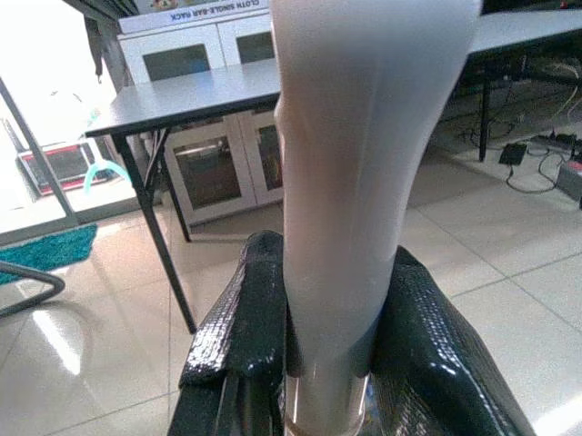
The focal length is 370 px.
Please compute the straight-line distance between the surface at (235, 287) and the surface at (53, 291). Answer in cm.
Approximately 151.8 cm.
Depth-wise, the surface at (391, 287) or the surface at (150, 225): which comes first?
The surface at (391, 287), it seems.
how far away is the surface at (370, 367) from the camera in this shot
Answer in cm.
Depth: 7.8 cm.
